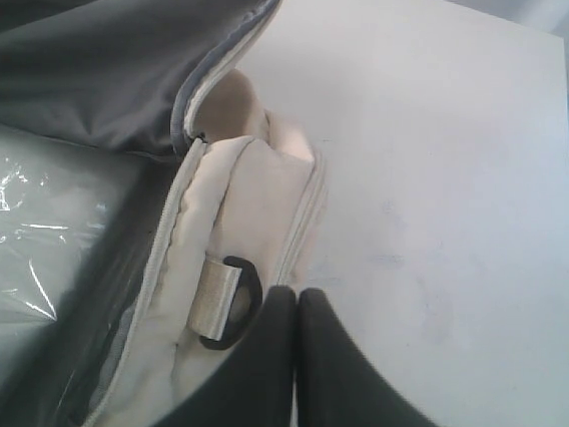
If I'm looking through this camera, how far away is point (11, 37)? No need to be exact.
About 322 millimetres.
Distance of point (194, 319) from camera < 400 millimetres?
Yes.
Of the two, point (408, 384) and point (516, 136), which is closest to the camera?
Point (408, 384).
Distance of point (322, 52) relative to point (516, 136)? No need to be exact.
About 240 millimetres.
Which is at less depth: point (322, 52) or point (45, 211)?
Point (45, 211).
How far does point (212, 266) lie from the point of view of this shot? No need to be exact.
About 268 millimetres.
